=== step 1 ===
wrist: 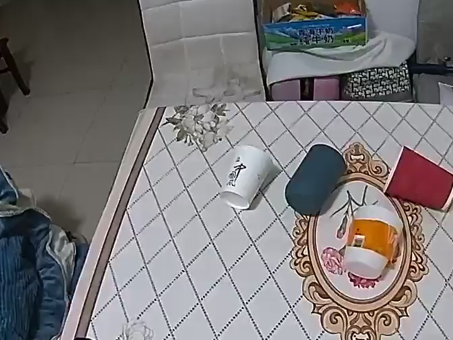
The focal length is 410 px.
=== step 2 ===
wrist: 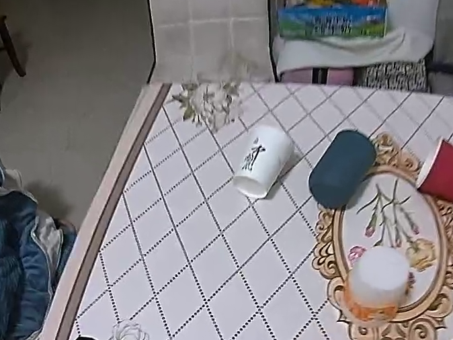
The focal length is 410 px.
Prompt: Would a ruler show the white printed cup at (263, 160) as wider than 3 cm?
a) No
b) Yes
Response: b)

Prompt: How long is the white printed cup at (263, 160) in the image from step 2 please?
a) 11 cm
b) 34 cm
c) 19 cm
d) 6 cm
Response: a)

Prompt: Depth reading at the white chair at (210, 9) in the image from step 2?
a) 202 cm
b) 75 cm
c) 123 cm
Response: c)

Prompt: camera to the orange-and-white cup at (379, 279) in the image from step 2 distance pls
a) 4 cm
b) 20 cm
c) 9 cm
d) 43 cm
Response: d)

